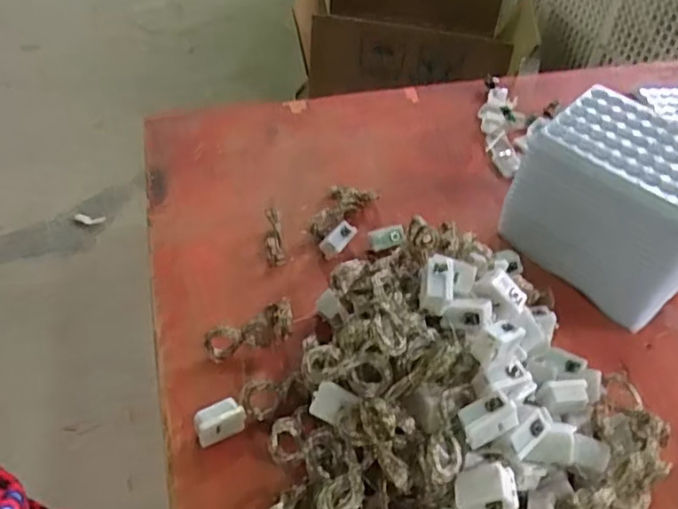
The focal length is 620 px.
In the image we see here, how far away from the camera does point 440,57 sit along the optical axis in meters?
1.218

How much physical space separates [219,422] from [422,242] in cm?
15.7

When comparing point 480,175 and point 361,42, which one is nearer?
point 480,175

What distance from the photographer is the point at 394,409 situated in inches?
11.90

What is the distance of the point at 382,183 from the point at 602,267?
0.648 ft

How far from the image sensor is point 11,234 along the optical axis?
113.7cm

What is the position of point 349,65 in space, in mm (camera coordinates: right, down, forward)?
(21, -388, 1267)

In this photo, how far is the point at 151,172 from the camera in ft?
1.696

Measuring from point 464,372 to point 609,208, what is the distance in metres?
0.170

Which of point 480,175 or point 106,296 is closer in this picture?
point 480,175

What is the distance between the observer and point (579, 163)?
40.1 cm

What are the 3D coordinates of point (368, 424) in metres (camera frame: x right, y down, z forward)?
(0.015, 0.084, 0.305)

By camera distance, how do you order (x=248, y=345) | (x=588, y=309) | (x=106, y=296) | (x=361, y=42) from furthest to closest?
(x=361, y=42) → (x=106, y=296) → (x=588, y=309) → (x=248, y=345)

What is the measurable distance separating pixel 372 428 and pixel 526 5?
1229 mm

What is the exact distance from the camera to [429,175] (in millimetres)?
542

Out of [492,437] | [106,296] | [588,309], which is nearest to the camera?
[492,437]

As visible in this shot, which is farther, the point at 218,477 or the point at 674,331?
the point at 674,331

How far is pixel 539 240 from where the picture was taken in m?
0.455

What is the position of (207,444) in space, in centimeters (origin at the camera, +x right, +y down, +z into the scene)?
(-7.5, 10.9, 35.9)

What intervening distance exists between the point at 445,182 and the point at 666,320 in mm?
205

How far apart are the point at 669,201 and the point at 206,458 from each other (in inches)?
12.50

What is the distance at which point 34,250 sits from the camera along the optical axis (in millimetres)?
1099

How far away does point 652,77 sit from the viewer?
647 mm
